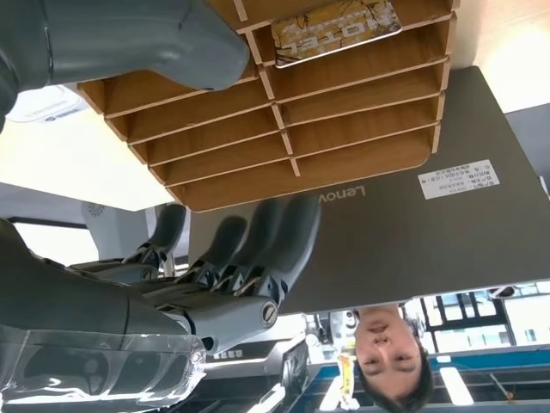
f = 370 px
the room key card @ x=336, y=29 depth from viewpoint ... 6.3 inches
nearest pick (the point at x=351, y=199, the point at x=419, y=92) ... The point at x=419, y=92
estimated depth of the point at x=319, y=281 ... 13.6 inches
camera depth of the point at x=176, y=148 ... 9.8 inches
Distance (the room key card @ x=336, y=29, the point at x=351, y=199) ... 9.1 inches
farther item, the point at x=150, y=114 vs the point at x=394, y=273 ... The point at x=394, y=273
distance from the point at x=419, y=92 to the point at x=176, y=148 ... 6.1 inches
